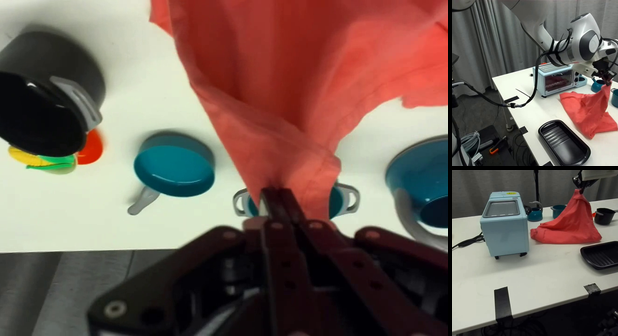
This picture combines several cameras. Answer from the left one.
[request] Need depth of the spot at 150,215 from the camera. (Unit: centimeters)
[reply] 63cm.
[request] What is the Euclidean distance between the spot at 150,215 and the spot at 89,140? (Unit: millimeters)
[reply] 216mm.
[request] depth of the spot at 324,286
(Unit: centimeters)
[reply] 10cm.
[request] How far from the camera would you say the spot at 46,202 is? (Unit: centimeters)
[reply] 61cm.
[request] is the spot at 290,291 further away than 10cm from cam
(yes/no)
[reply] No.
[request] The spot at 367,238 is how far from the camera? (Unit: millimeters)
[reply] 120mm.
